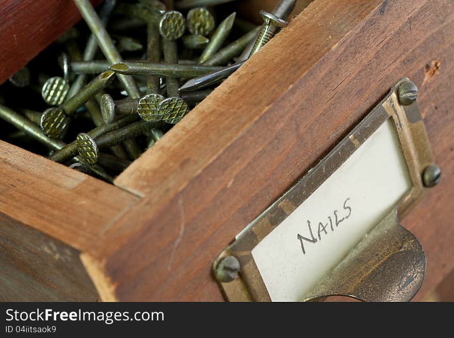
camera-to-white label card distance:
0.312 meters
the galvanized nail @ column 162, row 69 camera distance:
0.329 meters
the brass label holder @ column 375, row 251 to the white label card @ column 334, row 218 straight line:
0.017 meters
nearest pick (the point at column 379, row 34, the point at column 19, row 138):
the point at column 379, row 34
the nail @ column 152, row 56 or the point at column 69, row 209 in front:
the point at column 69, row 209
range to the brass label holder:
0.317 meters
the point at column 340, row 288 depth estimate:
0.306 meters
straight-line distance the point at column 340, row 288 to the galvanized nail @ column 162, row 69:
0.088 meters
